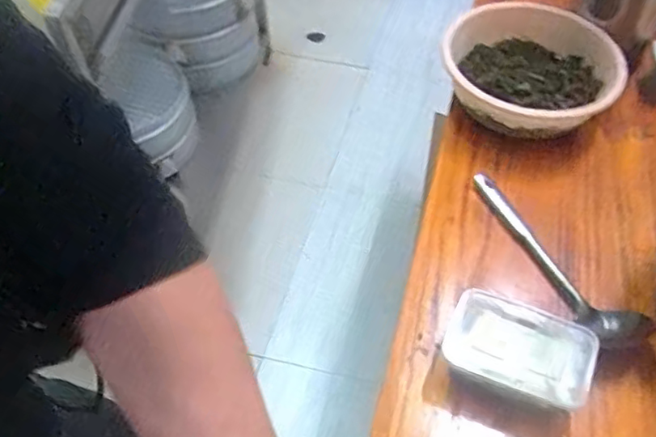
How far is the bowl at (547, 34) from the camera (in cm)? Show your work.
Edges: (445, 67), (628, 67)
Actual size ~ 31.0 cm
Size in pixels = 628 - 445 = 183 px
Focal length ~ 590 px
Distance = focal length * actual size / size in pixels = 590 * 31.0 / 183 = 99.9 cm
